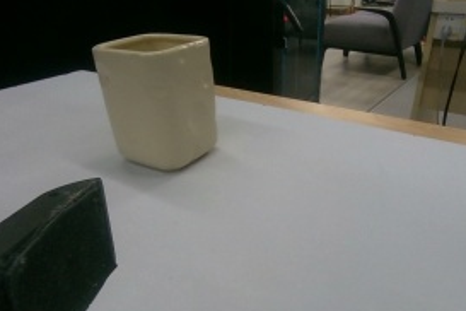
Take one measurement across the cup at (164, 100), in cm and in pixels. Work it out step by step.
Real size ~ 9.8 cm
Opposite edges: (106, 108), (214, 95)
Size in pixels = sqrt((214 - 106)**2 + (108 - 95)**2) = 109 px
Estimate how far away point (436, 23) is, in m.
1.374
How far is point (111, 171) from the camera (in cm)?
35.4
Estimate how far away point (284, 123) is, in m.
0.453
